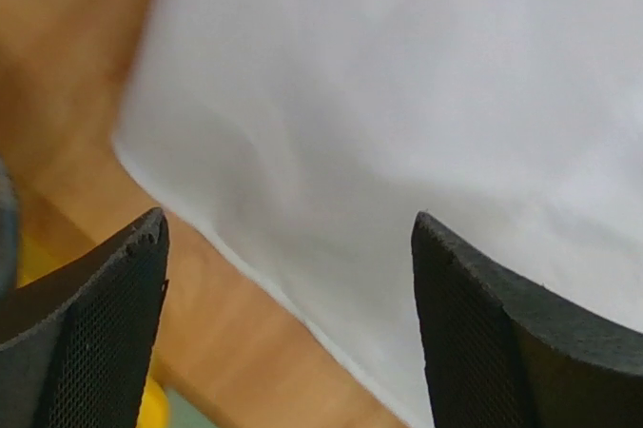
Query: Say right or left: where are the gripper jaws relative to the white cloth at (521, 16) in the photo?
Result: left
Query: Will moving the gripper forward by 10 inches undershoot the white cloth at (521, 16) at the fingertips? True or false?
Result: False.
